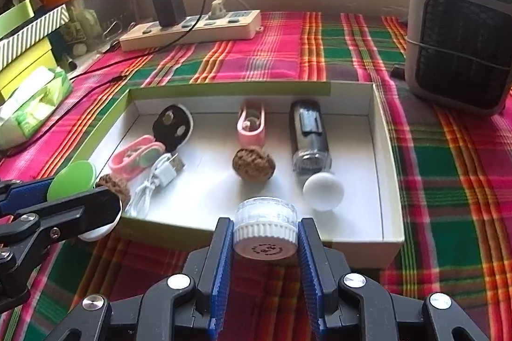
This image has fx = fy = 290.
(1) Sliding the charger straight sideways out of the frame, which way is the longer trip, right or left?
Solution: Right
(2) If this photo were rotated 90 degrees counterclockwise, would the white ribbed cap at 266,233 be above or below the charger?
Solution: Above
(3) If the lens is focused on the white ribbed cap at 266,233, should I tell the photographer to turn the focus nearer or farther to sharpen the charger?
Solution: Farther
(4) Starting a slow upward pan at the bottom of the picture, which would a viewer see before the other: the white ribbed cap at 266,233 or the charger?
Solution: The white ribbed cap
(5) If objects were handed over in order from the top of the image to the bottom, which of the white ribbed cap at 266,233 or the charger would be handed over first?
Solution: The charger
